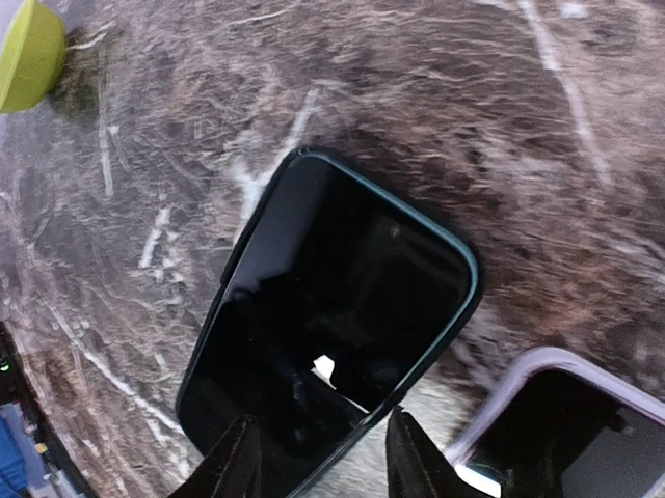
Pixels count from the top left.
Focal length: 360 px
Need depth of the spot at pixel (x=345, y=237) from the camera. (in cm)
About 11.1 cm.
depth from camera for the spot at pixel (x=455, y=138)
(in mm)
About 104 mm.
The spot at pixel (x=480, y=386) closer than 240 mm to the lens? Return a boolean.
True
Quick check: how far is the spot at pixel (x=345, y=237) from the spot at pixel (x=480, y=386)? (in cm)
About 6.7 cm.
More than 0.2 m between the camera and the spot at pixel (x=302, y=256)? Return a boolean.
False
